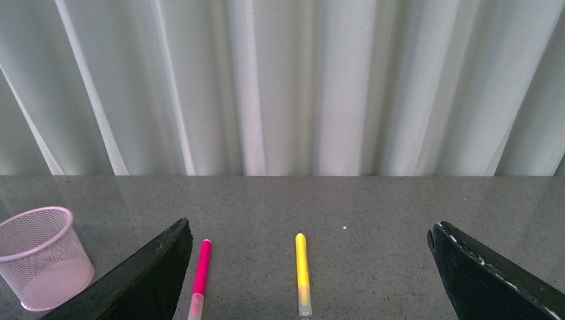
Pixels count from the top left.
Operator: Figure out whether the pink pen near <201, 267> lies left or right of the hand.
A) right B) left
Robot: B
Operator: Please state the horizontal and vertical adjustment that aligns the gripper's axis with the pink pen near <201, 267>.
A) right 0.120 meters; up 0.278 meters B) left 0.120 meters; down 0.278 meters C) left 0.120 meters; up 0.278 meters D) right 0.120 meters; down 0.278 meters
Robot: B
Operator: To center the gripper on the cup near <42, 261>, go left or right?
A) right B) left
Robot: B
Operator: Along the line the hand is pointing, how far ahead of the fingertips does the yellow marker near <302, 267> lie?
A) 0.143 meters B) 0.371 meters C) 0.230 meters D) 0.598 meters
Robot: C
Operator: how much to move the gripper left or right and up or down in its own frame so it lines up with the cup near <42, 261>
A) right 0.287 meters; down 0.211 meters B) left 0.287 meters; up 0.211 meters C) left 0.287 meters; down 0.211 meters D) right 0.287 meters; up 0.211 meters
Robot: C
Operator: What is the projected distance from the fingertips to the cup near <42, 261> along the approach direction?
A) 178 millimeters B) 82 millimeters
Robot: A
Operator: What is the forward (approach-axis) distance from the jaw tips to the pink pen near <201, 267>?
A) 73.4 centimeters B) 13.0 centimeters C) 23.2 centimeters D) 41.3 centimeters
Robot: C
